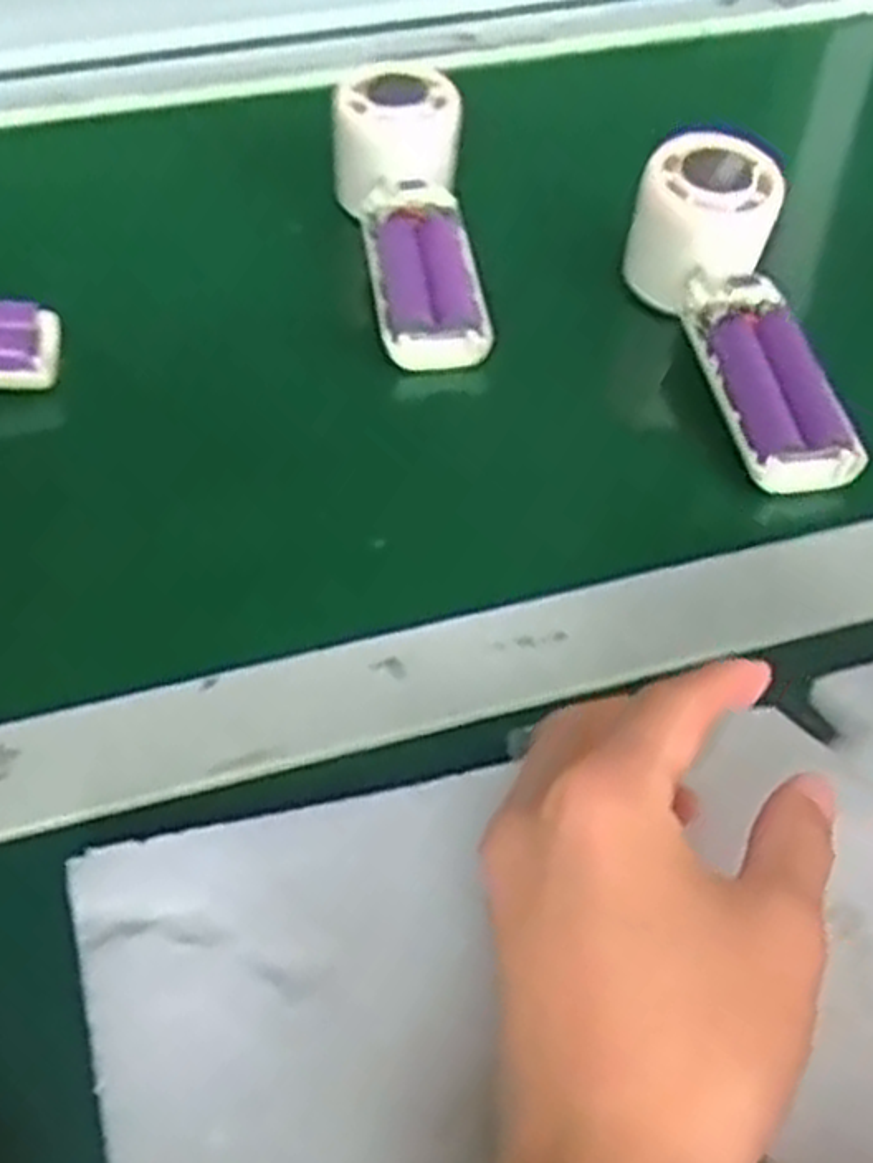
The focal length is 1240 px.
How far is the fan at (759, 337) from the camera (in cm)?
49.0
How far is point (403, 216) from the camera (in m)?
0.521
